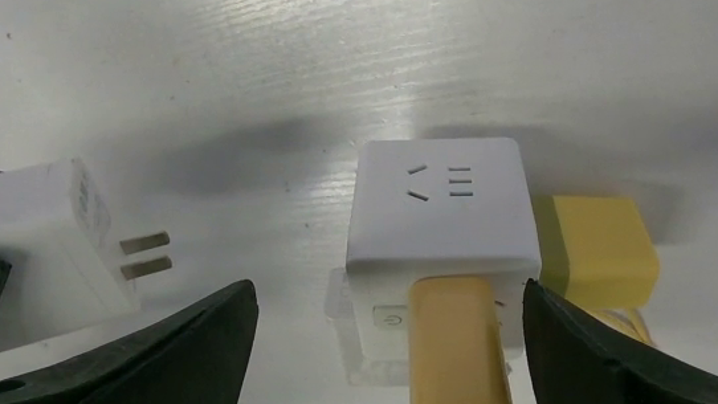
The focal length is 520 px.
[request] Someone meant to say 'the left one' of the charger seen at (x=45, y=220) and the yellow plug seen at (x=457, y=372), as the camera sees them, but said 'the right one' by mistake. Which did they intend, the charger or the yellow plug?
[reply] the charger
[request] Would you agree or disagree that, from the camera's view, the charger is not on the gripper's right?
[reply] agree
